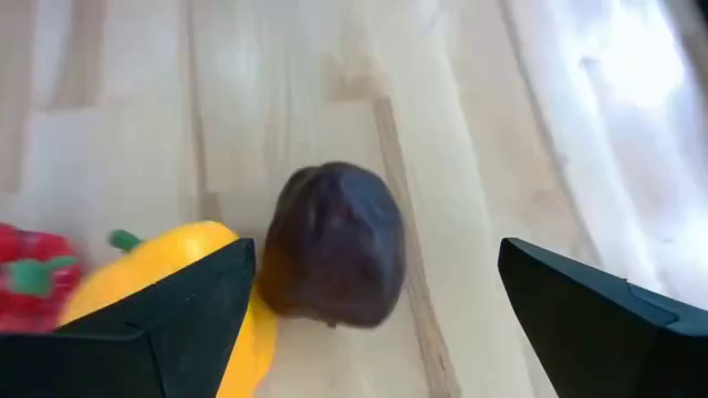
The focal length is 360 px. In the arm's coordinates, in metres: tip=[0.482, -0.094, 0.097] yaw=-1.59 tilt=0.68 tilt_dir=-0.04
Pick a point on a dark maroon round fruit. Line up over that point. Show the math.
Dark maroon round fruit: pixel (333, 269)
Where the gripper would land: (377, 274)
Offset right in the image ≈ -0.017 m
Offset up in the image ≈ 0.002 m
Image right, in the arm's axes = (cos(yaw), sin(yaw)) = (cos(-1.59), sin(-1.59)) = (-0.019, -1.000)
Image up, in the arm's axes = (-sin(yaw), cos(yaw)) = (1.000, -0.019)
Move = offset right · image right + offset up · image up = -0.017 · (-0.019, -1.000) + 0.002 · (1.000, -0.019) = (0.002, 0.017) m
Goal = tip + move = (0.482, -0.094) + (0.002, 0.017) = (0.484, -0.077) m
Distance to move = √(0.002² + 0.017²) = 0.017 m
Lined up to begin with (within 0.02 m)? 0.017 < 0.02, so yes
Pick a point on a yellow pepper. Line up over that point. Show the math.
Yellow pepper: pixel (163, 254)
Where the gripper would land: (377, 274)
Offset right in the image ≈ -0.079 m
Offset up in the image ≈ 0.004 m
Image right, in the arm's axes = (cos(yaw), sin(yaw)) = (cos(-1.59), sin(-1.59)) = (-0.019, -1.000)
Image up, in the arm's axes = (-sin(yaw), cos(yaw)) = (1.000, -0.019)
Move = offset right · image right + offset up · image up = -0.079 · (-0.019, -1.000) + 0.004 · (1.000, -0.019) = (0.006, 0.079) m
Goal = tip + move = (0.482, -0.094) + (0.006, 0.079) = (0.488, -0.015) m
Distance to move = √(0.006² + 0.079²) = 0.079 m
Lined up to begin with (within 0.02 m)? 0.079 ≥ 0.02, so no
